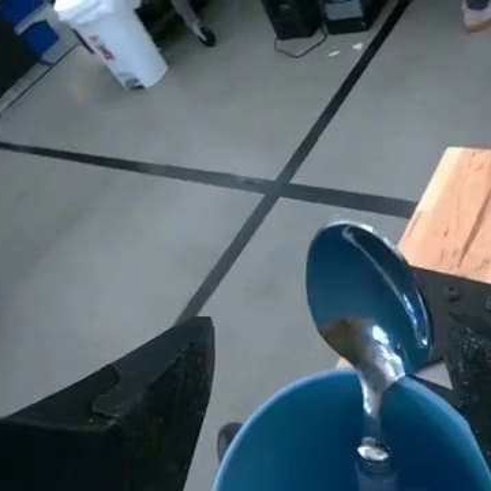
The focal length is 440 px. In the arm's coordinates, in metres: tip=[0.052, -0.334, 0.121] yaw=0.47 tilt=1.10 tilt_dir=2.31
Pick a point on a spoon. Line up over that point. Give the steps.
Spoon: pixel (367, 295)
Spot straight below the gripper: (362, 353)
Gap right in the image ~ 0.007 m
Gap up in the image ~ 0.011 m
Image right, in the arm's axes = (cos(yaw), sin(yaw)) = (cos(0.47), sin(0.47)) = (0.892, 0.453)
Image up, in the arm's axes = (-sin(yaw), cos(yaw)) = (-0.453, 0.892)
Move = gap right * image right + gap up * image up = 0.007 * (0.892, 0.453) + 0.011 * (-0.453, 0.892) = (0.001, 0.013) m
New position = tip + move = (0.052, -0.334) + (0.001, 0.013) = (0.053, -0.321) m
Distance to move = sqrt(0.001**2 + 0.013**2) = 0.013 m
Lined up already (within 0.02 m)? 0.013 < 0.02, so yes
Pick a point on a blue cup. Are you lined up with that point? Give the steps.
Blue cup: pixel (310, 437)
Spot straight below the gripper: (362, 353)
Gap right in the image ~ -0.030 m
Gap up in the image ~ -0.012 m
Image right, in the arm's axes = (cos(yaw), sin(yaw)) = (cos(0.47), sin(0.47)) = (0.892, 0.453)
Image up, in the arm's axes = (-sin(yaw), cos(yaw)) = (-0.453, 0.892)
Move = gap right * image right + gap up * image up = -0.030 * (0.892, 0.453) + (-0.012) * (-0.453, 0.892) = (-0.021, -0.024) m
New position = tip + move = (0.052, -0.334) + (-0.021, -0.024) = (0.031, -0.358) m
Distance to move = sqrt((-0.021)**2 + (-0.024)**2) = 0.032 m
Lined up (within 0.02 m)? 0.032 >= 0.02, so no
